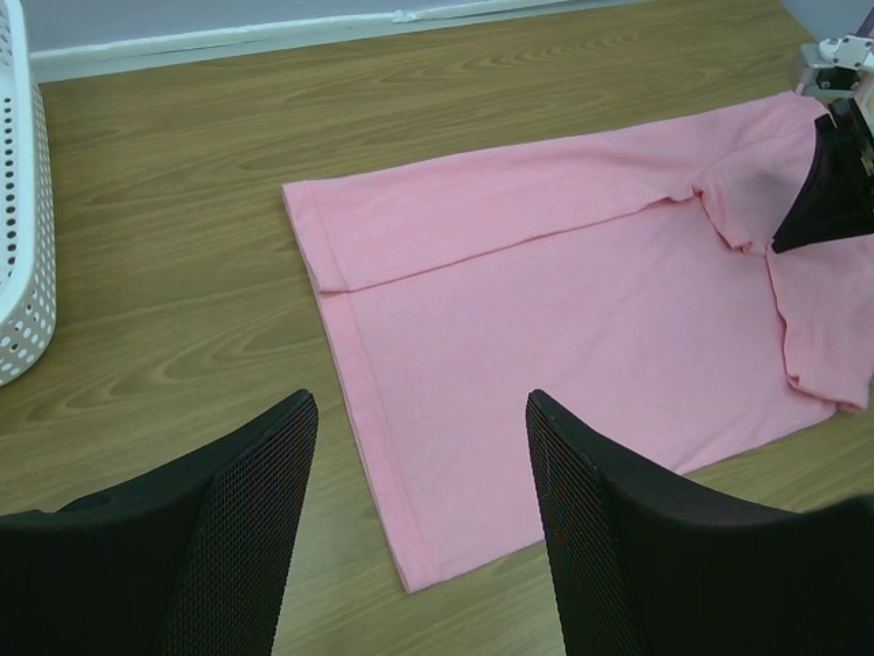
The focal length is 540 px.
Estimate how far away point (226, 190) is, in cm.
45.3
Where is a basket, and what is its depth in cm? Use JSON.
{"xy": [25, 208], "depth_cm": 31.9}
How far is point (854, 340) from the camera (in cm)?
48.5
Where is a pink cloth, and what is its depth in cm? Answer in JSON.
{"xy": [598, 269], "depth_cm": 47.5}
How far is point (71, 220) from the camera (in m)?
0.42
